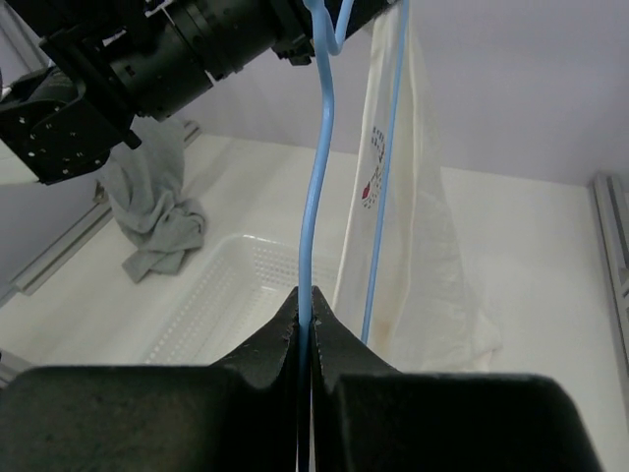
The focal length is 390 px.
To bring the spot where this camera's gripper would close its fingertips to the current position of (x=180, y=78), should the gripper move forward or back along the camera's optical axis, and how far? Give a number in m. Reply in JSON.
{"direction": "forward", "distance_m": 0.098}

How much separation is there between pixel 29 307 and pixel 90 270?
0.124 meters

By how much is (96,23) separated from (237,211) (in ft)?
2.129

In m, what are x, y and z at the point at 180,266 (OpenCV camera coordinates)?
(-0.266, 0.055, 0.763)

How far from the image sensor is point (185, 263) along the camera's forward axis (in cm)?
77.1

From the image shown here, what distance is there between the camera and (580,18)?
59.6 cm

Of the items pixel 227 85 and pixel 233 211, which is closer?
pixel 233 211

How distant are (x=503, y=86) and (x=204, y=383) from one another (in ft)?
2.697

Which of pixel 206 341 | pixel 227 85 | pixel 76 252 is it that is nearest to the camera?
pixel 206 341

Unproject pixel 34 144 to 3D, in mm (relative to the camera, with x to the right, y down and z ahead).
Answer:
(-183, -62, 249)

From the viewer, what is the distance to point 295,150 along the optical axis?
3.268 feet

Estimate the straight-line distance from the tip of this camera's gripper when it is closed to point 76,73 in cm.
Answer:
20.1

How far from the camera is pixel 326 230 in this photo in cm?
78.6

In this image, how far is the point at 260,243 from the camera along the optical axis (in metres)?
0.647

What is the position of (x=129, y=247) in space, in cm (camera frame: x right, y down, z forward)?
(-39.7, 1.7, 82.2)

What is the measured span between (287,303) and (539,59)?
0.739 metres

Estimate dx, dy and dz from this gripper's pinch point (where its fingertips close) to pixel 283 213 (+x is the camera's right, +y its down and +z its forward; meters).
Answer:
(-0.063, -0.075, 0.688)

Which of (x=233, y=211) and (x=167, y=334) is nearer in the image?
(x=167, y=334)

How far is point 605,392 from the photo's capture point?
1.691ft

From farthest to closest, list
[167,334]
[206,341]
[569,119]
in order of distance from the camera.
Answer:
[569,119]
[206,341]
[167,334]

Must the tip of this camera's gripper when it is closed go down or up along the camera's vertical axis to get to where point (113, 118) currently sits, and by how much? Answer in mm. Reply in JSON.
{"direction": "up", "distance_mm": 98}

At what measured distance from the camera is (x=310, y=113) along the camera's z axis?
921 mm

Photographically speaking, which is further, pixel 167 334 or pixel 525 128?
pixel 525 128

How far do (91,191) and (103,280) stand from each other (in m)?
0.325

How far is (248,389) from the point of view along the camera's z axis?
0.041 m

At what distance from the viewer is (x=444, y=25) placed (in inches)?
26.53

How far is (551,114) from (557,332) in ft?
1.329
